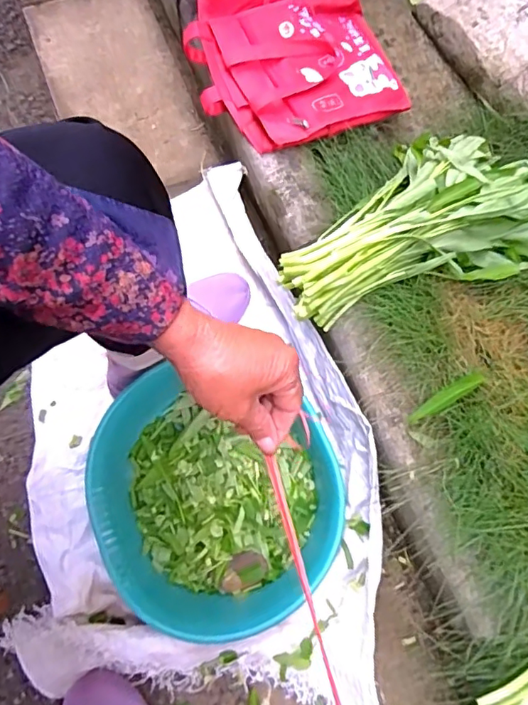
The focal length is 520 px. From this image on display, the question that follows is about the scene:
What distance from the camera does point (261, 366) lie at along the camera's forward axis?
35.6 cm

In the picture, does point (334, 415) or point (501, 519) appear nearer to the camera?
point (501, 519)

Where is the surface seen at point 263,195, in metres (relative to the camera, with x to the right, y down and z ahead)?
(0.000, -0.236, 0.745)

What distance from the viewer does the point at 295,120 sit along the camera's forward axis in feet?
2.301

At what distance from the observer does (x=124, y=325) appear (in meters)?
0.327

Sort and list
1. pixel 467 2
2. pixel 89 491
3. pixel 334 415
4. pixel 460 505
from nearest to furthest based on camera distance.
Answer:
pixel 460 505 → pixel 89 491 → pixel 334 415 → pixel 467 2

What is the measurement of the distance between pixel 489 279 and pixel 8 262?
1.967 ft

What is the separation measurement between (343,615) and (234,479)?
0.214 meters

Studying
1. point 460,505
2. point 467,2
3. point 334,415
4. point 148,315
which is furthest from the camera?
point 467,2

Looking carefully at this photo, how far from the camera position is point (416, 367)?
63.6cm

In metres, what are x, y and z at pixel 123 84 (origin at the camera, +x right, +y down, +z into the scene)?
(-0.261, -0.500, 0.910)

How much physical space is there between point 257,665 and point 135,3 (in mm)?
1145

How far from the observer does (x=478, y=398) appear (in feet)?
2.062

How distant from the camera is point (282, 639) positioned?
27.78 inches

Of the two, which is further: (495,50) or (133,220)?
(495,50)

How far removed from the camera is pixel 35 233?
0.928ft

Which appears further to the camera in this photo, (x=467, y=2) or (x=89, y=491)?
(x=467, y=2)

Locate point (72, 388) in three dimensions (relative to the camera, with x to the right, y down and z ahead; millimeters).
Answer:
(-276, 45, 776)

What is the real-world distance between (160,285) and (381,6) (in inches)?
34.43

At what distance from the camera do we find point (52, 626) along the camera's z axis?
25.84 inches

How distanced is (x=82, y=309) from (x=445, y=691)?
2.190ft

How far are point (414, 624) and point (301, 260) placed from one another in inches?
19.36

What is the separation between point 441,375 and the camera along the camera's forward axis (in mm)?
643
